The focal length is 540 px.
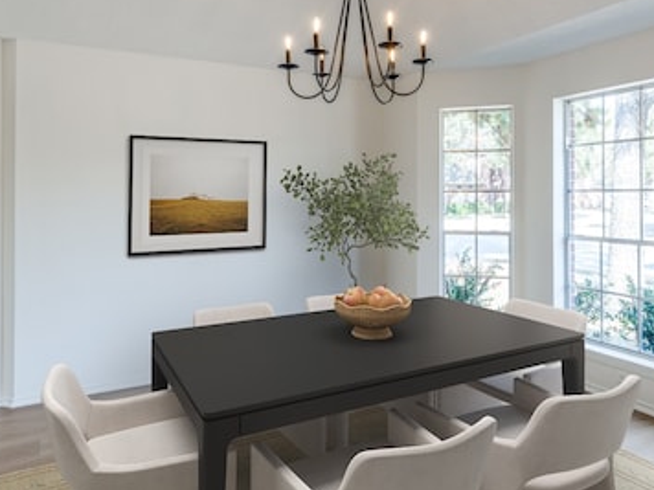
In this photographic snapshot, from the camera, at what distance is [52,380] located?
199cm

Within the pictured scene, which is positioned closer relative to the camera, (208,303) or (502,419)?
(502,419)

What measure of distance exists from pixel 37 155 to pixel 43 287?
900 millimetres

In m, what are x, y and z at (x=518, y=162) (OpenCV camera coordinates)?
(1.57, -0.68, 4.28)

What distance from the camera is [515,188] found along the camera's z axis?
14.2 feet

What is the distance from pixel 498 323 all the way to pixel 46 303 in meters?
3.00

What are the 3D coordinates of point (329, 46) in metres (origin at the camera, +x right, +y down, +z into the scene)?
(0.03, -1.59, 4.18)

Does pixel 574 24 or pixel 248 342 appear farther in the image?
pixel 574 24

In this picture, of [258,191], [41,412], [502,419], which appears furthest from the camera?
[258,191]

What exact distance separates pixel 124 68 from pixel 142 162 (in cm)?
69

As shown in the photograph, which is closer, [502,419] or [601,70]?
[502,419]

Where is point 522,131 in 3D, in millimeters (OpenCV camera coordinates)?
(1599, -934, 4244)

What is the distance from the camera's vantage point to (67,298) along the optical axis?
12.8 feet

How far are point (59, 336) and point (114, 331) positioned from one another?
351 millimetres

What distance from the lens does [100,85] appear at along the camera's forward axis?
3.85 meters

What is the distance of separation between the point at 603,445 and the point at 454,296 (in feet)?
9.07

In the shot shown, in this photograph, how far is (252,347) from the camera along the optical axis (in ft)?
7.71

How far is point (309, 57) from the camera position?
4328mm

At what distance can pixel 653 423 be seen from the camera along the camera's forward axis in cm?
339

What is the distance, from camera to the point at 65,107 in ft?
12.3

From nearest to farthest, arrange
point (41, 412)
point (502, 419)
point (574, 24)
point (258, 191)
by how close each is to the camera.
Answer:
point (502, 419) < point (574, 24) < point (41, 412) < point (258, 191)

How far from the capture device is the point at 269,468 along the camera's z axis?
177cm

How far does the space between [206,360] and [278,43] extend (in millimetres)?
2751
